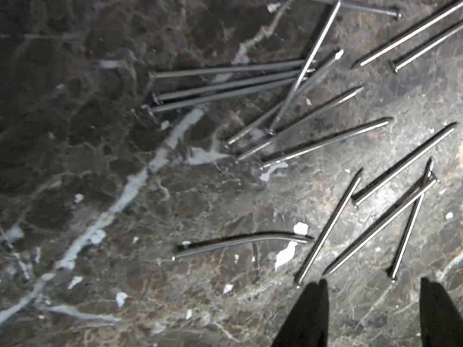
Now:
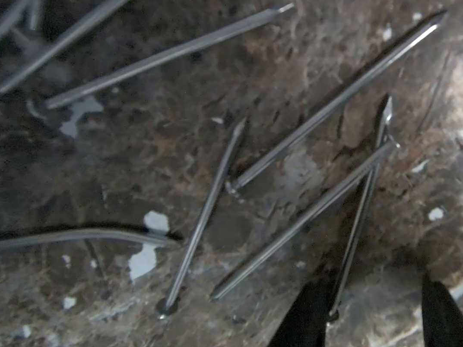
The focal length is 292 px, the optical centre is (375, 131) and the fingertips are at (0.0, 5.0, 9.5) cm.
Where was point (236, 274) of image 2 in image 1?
[341, 258]
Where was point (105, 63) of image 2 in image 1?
[295, 143]
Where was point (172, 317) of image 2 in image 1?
[294, 292]
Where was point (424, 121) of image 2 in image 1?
[446, 169]
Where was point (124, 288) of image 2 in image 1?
[268, 274]
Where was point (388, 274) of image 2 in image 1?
[424, 251]
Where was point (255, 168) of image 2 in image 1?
[364, 194]
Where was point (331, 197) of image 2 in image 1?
[399, 208]
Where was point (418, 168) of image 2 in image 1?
[442, 192]
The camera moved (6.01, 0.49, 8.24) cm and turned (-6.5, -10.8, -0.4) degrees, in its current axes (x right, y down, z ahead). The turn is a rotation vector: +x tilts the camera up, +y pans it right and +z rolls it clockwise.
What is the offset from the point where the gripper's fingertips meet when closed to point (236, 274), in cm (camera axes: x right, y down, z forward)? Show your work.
Same point in image 1: (341, 258)
Lens distortion: small
Corrected for the turn = (341, 258) rotated by (6.5, 10.8, 0.4) degrees = (396, 220)
Disparity in x = 396 - 236 = 160 px
Pixels from centre = 396 - 375 = 21 px
Depth = (focal length × move right - pixels from centre × move ahead) / disparity = (292 × 6.01 - 21 × 8.24) / 160 = (1754.92 - 173.04) / 160 = 1581.88 / 160 = 9.9 cm
Right of the camera ≈ -4.7 cm
Down from the camera ≈ 4.6 cm
Offset = (right, down, depth) - fingertips = (-4.7, 4.6, 9.9) - (0.0, 5.0, 9.5) = (-4.7, -0.4, 0.4) cm
Between the fingers? maybe
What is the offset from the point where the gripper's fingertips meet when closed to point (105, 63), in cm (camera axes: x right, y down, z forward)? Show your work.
Same point in image 1: (295, 143)
Lens distortion: small
Corrected for the turn = (295, 143) rotated by (6.5, 10.8, 0.4) degrees = (352, 110)
Disparity in x = 352 - 105 = 247 px
Pixels from centre = 352 - 375 = -23 px
Depth = (focal length × move right - pixels from centre × move ahead) / disparity = (292 × 6.01 - (-23) × 8.24) / 247 = (1754.92 - (-189.52)) / 247 = 1944.44 / 247 = 7.9 cm
Right of the camera = (x - centre x) × depth / focal length = (105 - 375) × 7.9 / 292 = -7.3 cm
Down from the camera = (y - centre y) × depth / focal length = (63 - 131) × 7.9 / 292 = -1.8 cm
Offset = (right, down, depth) - fingertips = (-7.3, -1.8, 7.9) - (0.0, 5.0, 9.5) = (-7.3, -6.8, -1.6) cm
Between the fingers? no
